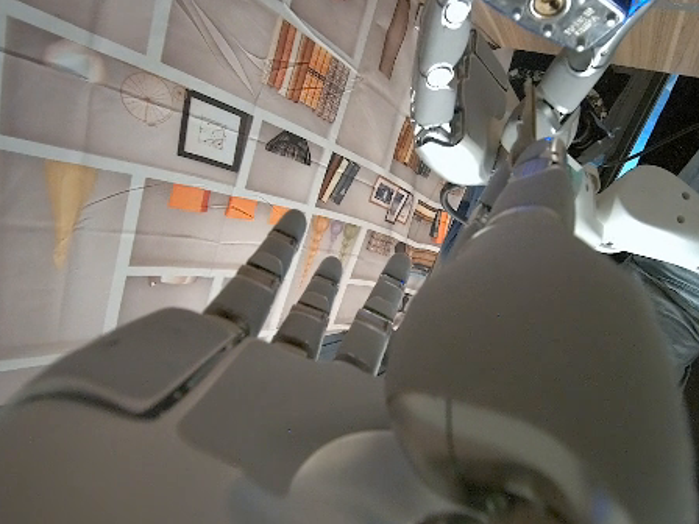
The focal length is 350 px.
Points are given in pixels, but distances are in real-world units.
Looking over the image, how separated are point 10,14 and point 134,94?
5.03 inches

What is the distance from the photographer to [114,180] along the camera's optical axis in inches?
21.66

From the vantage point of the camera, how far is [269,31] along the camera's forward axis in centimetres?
61.1

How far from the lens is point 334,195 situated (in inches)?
33.73

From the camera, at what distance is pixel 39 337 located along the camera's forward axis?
1.871 ft

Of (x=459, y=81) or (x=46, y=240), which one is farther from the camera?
(x=46, y=240)

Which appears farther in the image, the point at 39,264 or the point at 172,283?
the point at 172,283

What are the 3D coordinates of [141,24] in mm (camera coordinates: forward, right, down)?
(500, -274, -292)

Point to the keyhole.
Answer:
(551, 7)

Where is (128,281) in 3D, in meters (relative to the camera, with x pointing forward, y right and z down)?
(0.622, -0.374, 0.033)

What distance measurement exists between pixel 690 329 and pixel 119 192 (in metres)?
2.03

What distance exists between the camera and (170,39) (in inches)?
20.74

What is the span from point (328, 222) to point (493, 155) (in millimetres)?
661

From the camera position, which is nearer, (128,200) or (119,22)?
(119,22)

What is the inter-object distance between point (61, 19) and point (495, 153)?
1.728 ft

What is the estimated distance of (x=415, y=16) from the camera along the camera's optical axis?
81.9cm

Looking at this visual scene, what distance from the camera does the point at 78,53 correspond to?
472 millimetres

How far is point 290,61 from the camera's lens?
0.66m
